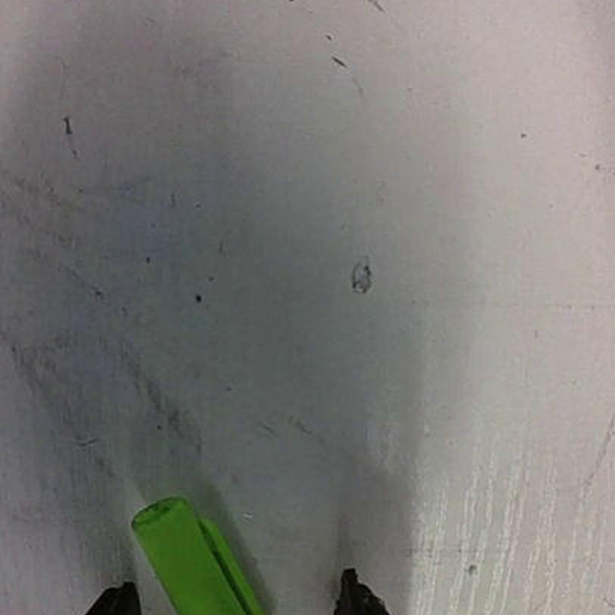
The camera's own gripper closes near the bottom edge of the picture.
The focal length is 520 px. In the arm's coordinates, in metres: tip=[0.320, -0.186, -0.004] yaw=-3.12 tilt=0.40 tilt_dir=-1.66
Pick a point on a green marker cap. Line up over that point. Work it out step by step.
Green marker cap: at (188, 552)
Where the gripper would land: (243, 606)
Offset right in the image ≈ -0.010 m
Offset up in the image ≈ 0.016 m
Image right, in the arm's axes = (cos(yaw), sin(yaw)) = (cos(-3.12), sin(-3.12)) = (-1.000, -0.022)
Image up, in the arm's axes = (-sin(yaw), cos(yaw)) = (0.022, -1.000)
Move = offset right × image right + offset up × image up = -0.010 × (-1.000, -0.022) + 0.016 × (0.022, -1.000) = (0.010, -0.016) m
New position = tip + move = (0.320, -0.186) + (0.010, -0.016) = (0.330, -0.202) m
Length of the move = √(0.010² + (-0.016)²) = 0.019 m
Lined up to begin with (within 0.02 m)? 0.019 < 0.02, so yes
